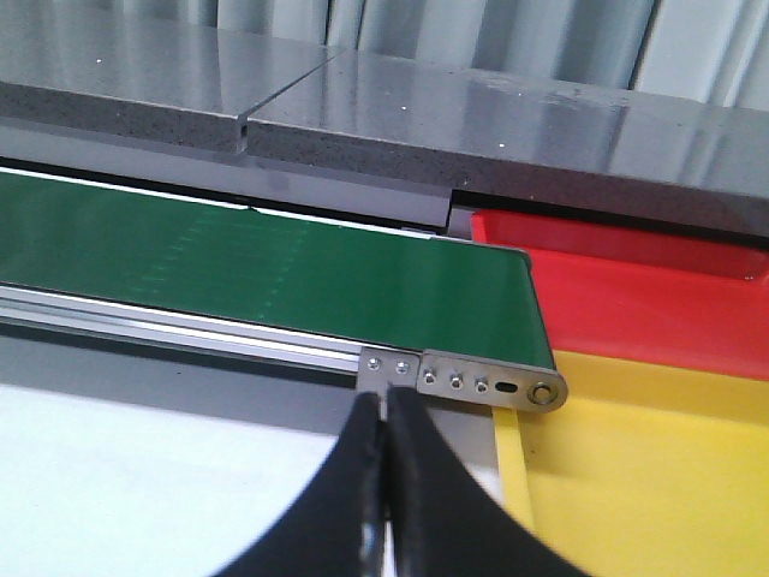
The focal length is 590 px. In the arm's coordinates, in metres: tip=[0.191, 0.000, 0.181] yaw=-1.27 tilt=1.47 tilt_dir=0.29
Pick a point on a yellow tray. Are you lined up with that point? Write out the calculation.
Yellow tray: at (642, 480)
Going straight down, the gripper lands: below the picture
Offset right in the picture ≈ 0.166 m
Offset up in the picture ≈ 0.170 m
Picture right, in the arm's axes = (cos(yaw), sin(yaw)) = (cos(-1.27), sin(-1.27)) = (0.296, -0.955)
Picture up, in the arm's axes = (-sin(yaw), cos(yaw)) = (0.955, 0.296)
Move = offset right × picture right + offset up × picture up = 0.166 × (0.296, -0.955) + 0.170 × (0.955, 0.296) = (0.211, -0.108) m
Goal = tip + move = (0.191, 0.000) + (0.211, -0.108) = (0.402, -0.108) m
Distance to move = √(0.211² + (-0.108)²) = 0.237 m
Lined up (within 0.02 m)? 0.237 ≥ 0.02, so no
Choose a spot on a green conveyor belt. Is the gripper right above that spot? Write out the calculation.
Green conveyor belt: at (76, 239)
Going straight down, the gripper lands: below the picture
Offset right in the picture ≈ -0.195 m
Offset up in the picture ≈ 0.267 m
Picture right, in the arm's axes = (cos(yaw), sin(yaw)) = (cos(-1.27), sin(-1.27)) = (0.296, -0.955)
Picture up, in the arm's axes = (-sin(yaw), cos(yaw)) = (0.955, 0.296)
Move = offset right × picture right + offset up × picture up = -0.195 × (0.296, -0.955) + 0.267 × (0.955, 0.296) = (0.197, 0.265) m
Goal = tip + move = (0.191, 0.000) + (0.197, 0.265) = (0.388, 0.265) m
Distance to move = √(0.197² + 0.265²) = 0.330 m
Lined up (within 0.02 m)? 0.330 ≥ 0.02, so no
